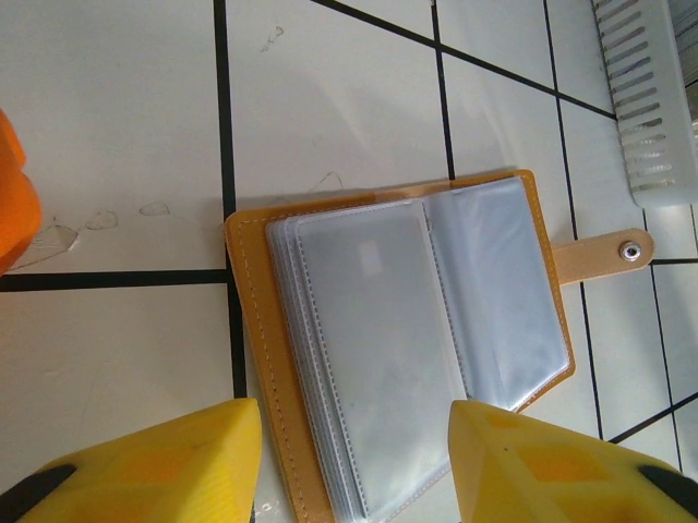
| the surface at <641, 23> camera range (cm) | 26 |
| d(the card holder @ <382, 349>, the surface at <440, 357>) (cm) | 3 |
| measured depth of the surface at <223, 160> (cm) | 13 |
